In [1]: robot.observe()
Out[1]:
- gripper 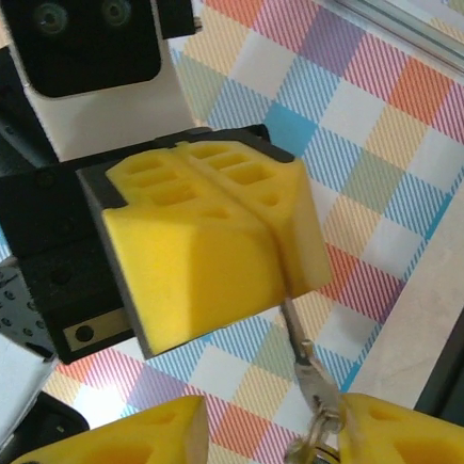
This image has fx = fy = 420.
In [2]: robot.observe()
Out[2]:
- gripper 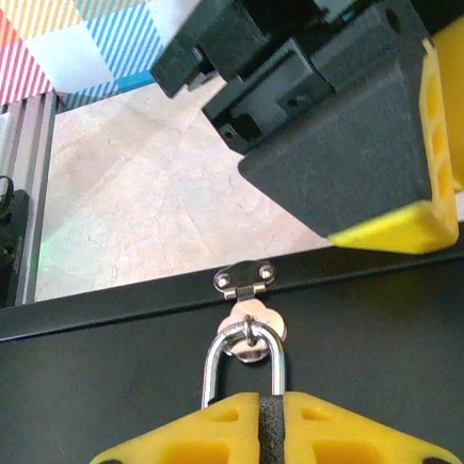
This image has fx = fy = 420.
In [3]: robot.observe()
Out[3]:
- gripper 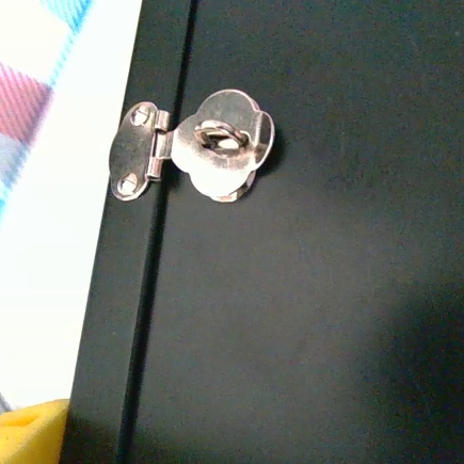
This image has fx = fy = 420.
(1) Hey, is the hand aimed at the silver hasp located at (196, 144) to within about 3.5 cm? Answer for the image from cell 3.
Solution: No
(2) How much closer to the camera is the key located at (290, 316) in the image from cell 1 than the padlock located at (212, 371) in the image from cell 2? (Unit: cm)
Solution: 4.7
